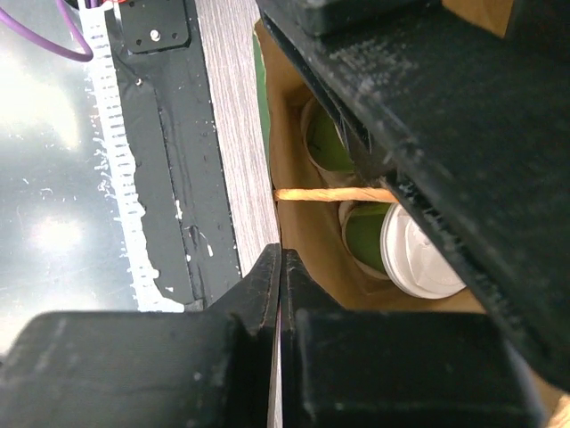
Checking: how far is the point at (251, 83) from my camera right now? (Unit: mm) Roughly is fine.

386

Are the camera and the point at (98, 228) less than 1000 millimeters apart? Yes or no?

yes

Let me know whether the point at (47, 278) is farther from the camera than 800 millimeters. Yes or no?

no

